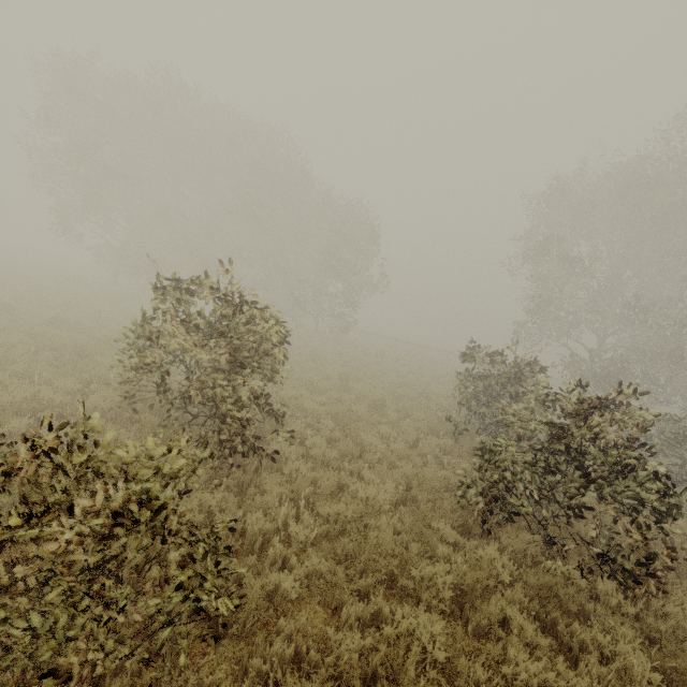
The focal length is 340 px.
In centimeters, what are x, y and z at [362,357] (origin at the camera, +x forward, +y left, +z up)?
(2381, -130, -100)

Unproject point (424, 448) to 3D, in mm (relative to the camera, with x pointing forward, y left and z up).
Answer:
(9531, -2249, -2904)

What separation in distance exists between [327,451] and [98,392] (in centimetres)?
539

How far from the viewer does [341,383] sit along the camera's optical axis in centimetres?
1429

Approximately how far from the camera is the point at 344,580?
4.39m

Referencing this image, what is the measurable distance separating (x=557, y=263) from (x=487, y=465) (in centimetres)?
1944

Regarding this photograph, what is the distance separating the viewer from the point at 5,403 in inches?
254

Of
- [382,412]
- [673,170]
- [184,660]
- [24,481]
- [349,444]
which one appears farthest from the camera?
[673,170]

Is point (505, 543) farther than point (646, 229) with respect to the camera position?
No

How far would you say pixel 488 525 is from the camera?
673 centimetres

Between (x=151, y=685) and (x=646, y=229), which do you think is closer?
(x=151, y=685)

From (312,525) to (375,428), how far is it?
4.93 meters

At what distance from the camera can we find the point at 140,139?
27.6 metres

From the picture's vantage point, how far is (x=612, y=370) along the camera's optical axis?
20750mm

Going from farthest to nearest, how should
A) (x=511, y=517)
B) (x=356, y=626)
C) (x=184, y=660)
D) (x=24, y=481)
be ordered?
1. (x=511, y=517)
2. (x=356, y=626)
3. (x=184, y=660)
4. (x=24, y=481)

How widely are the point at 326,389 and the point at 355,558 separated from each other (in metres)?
8.24

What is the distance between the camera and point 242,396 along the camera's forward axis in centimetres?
567

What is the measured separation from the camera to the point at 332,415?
9953mm

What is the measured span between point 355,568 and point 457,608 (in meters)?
1.45

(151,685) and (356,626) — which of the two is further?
(356,626)

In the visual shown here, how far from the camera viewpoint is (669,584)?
223 inches

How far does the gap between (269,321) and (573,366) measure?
2210cm
